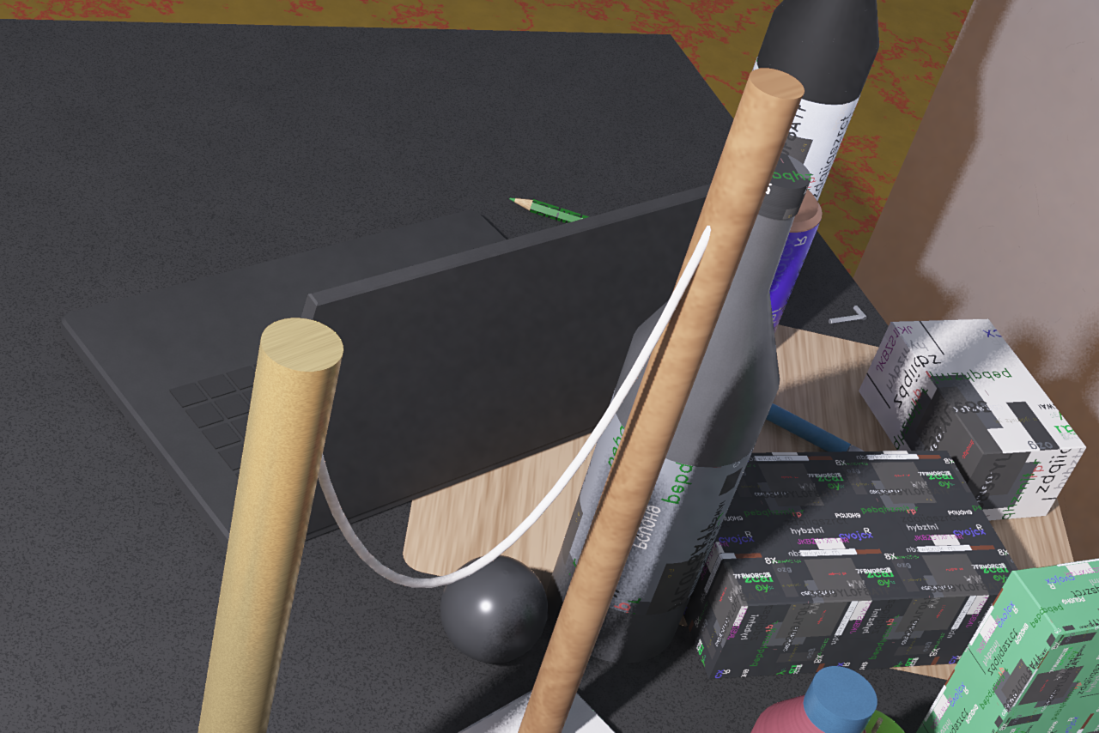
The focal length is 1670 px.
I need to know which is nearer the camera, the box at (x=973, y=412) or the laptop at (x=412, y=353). The laptop is nearer the lens.
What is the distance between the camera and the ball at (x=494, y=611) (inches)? Its depth is about 33.6 in.
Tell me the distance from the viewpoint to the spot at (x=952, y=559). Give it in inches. Somewhere near 37.2 in.
